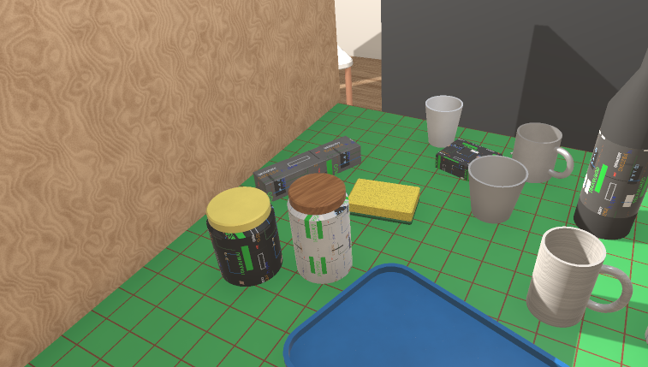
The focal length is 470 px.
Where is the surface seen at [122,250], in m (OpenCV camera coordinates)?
(-0.274, 0.091, 0.650)

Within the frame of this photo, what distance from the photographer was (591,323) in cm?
54.7

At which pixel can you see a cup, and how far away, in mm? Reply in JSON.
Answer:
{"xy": [495, 198], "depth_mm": 666}

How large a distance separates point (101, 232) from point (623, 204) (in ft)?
2.257

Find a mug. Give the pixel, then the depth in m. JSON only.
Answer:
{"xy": [570, 282], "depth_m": 0.504}

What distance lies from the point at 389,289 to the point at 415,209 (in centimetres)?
17.0

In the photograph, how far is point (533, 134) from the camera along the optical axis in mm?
798

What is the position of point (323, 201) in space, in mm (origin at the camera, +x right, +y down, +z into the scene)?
(-1, 22, 560)

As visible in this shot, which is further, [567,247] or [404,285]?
[404,285]

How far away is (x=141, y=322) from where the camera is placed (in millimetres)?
605

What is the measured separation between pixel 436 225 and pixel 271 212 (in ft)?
0.847

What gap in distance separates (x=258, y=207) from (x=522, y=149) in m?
0.444

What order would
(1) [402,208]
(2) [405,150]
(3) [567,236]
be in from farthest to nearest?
(2) [405,150] → (1) [402,208] → (3) [567,236]

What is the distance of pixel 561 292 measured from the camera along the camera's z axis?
1.693ft

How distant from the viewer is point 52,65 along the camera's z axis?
1.676 ft

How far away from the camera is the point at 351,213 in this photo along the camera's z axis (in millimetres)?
744

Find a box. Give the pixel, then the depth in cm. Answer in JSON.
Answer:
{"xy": [307, 163], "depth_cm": 80.7}

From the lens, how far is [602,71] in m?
1.002

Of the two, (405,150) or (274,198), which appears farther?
(405,150)

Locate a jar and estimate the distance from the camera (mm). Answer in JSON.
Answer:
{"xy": [320, 227], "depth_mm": 569}

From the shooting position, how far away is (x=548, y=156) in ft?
2.450
